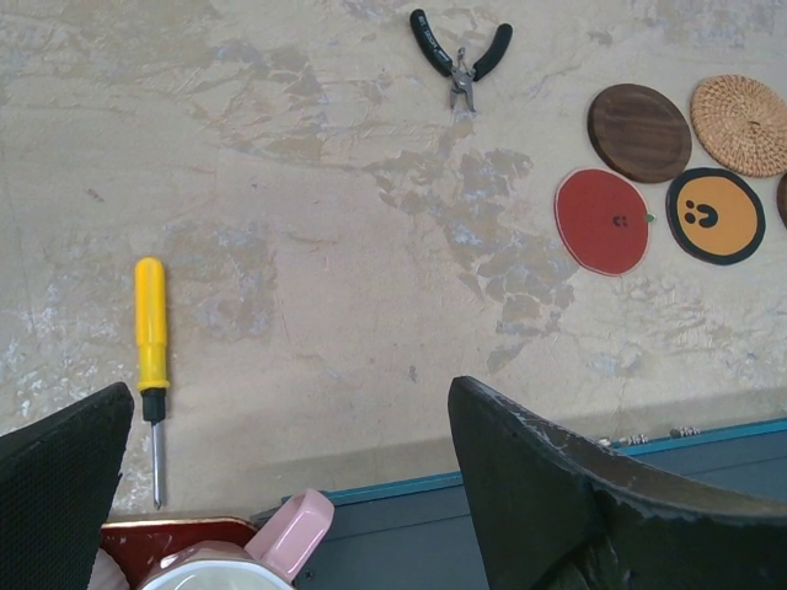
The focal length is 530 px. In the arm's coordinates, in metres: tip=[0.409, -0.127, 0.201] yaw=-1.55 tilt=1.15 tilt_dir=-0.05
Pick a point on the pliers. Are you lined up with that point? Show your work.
Pliers: at (453, 70)
Where the gripper would land if it went straight down: (262, 433)
Offset right in the image: about 0.137 m
Offset up in the image: about 0.272 m
Image right, in the arm's axes = (cos(yaw), sin(yaw)) = (cos(-1.55), sin(-1.55)) = (0.021, -1.000)
Image up, in the arm's axes = (-sin(yaw), cos(yaw)) = (1.000, 0.021)
Move = offset right * image right + offset up * image up = 0.137 * (0.021, -1.000) + 0.272 * (1.000, 0.021) = (0.275, -0.131) m
New position = tip + move = (0.409, -0.127) + (0.275, -0.131) = (0.684, -0.258) m
Distance to move = sqrt(0.275^2 + (-0.131)^2) = 0.305 m
Lined up (within 0.02 m)? 0.305 >= 0.02, so no
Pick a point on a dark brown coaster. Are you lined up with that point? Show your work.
Dark brown coaster: at (637, 123)
Where the gripper would land if it went straight down: (262, 433)
Offset right in the image: about 0.293 m
Offset up in the image: about 0.245 m
Image right, in the arm's axes = (cos(yaw), sin(yaw)) = (cos(-1.55), sin(-1.55)) = (0.021, -1.000)
Image up, in the arm's axes = (-sin(yaw), cos(yaw)) = (1.000, 0.021)
Move = offset right * image right + offset up * image up = 0.293 * (0.021, -1.000) + 0.245 * (1.000, 0.021) = (0.251, -0.288) m
New position = tip + move = (0.409, -0.127) + (0.251, -0.288) = (0.660, -0.415) m
Distance to move = sqrt(0.251^2 + (-0.288)^2) = 0.382 m
Lined up (within 0.02 m)? 0.382 >= 0.02, so no
